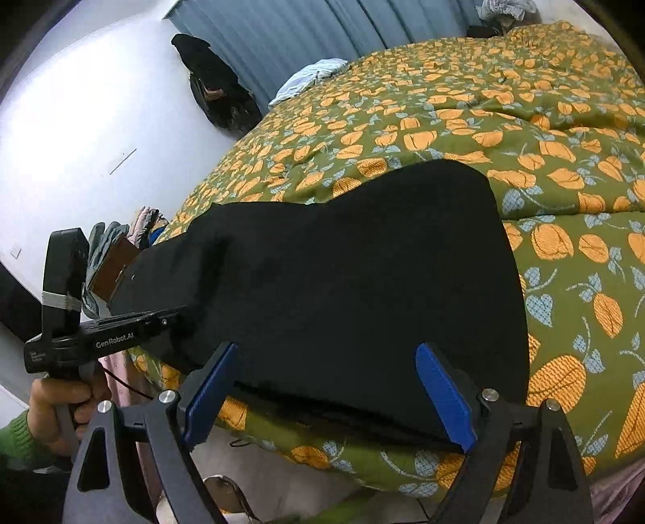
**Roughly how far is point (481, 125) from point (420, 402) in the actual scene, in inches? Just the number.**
12.8

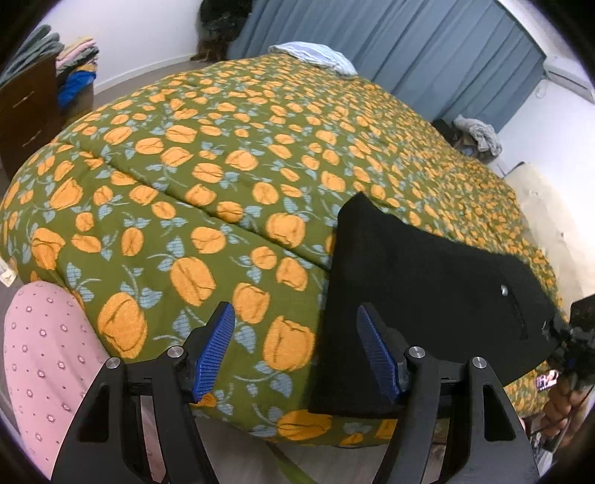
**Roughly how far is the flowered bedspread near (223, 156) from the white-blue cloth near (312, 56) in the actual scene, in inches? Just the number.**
45.8

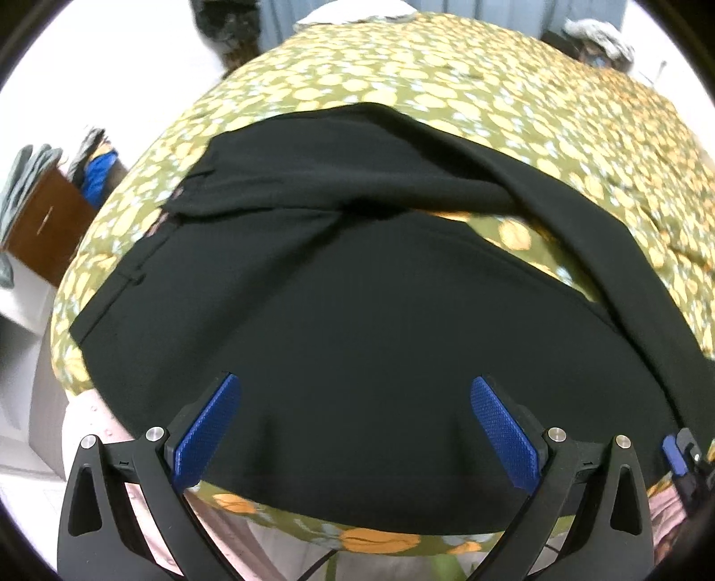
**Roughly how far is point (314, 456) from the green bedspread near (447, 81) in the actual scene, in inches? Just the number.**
22.5

